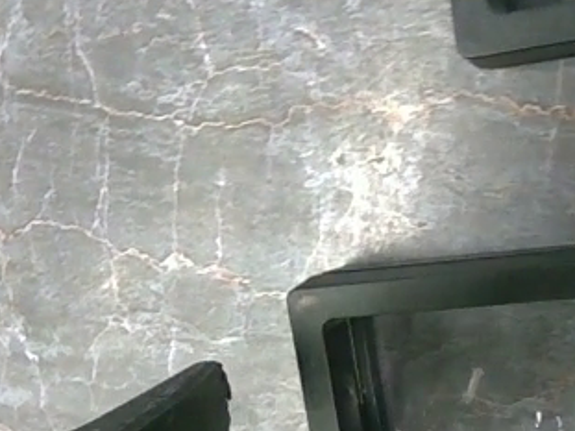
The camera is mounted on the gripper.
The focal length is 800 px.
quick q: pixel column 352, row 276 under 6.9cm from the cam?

No.

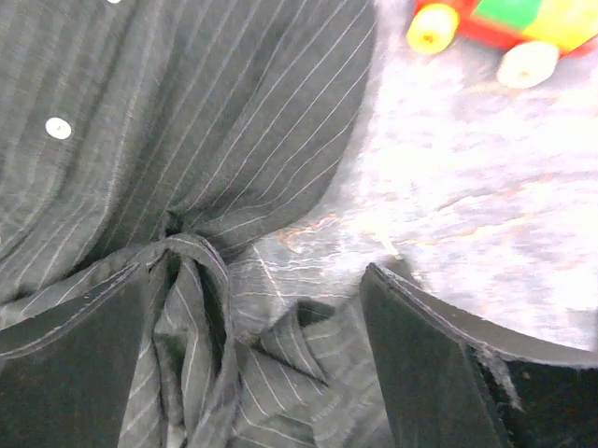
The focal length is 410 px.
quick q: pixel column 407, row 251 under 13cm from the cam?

No.

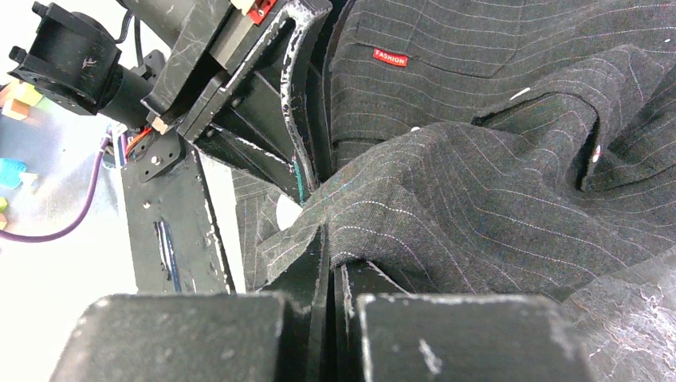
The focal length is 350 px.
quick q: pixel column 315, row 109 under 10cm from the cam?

No.

